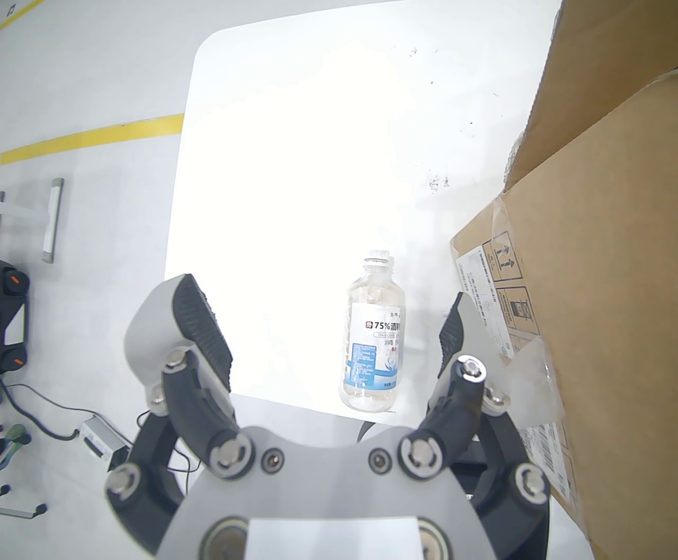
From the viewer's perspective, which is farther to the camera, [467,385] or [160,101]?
[160,101]

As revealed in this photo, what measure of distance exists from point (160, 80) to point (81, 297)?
1162 mm

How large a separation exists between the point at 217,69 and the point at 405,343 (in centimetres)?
52.6

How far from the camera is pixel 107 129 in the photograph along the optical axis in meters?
1.247

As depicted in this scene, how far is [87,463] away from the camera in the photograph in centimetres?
116.3

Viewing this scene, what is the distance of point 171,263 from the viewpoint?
15.88 inches

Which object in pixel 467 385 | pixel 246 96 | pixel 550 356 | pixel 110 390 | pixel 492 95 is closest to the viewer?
pixel 467 385

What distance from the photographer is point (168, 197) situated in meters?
1.142

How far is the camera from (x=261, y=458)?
5.7cm

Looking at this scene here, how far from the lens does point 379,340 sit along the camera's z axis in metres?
0.268

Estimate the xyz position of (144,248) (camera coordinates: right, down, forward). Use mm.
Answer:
(-870, -159, 1155)

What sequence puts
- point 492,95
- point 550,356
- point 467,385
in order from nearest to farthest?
point 467,385, point 550,356, point 492,95

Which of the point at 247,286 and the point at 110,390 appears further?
the point at 110,390

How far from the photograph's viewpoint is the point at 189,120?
409mm

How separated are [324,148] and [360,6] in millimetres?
234

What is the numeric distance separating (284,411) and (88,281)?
118.9 centimetres

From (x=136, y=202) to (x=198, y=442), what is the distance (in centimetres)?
149.9

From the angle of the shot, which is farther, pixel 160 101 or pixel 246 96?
pixel 160 101

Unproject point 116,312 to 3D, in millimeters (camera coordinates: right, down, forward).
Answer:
(-1029, 143, 1173)

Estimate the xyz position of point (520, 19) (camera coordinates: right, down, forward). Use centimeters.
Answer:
(25.7, -35.4, 29.9)

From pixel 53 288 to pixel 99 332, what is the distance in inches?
17.17

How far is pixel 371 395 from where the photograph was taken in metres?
0.268

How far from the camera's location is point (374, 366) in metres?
0.265
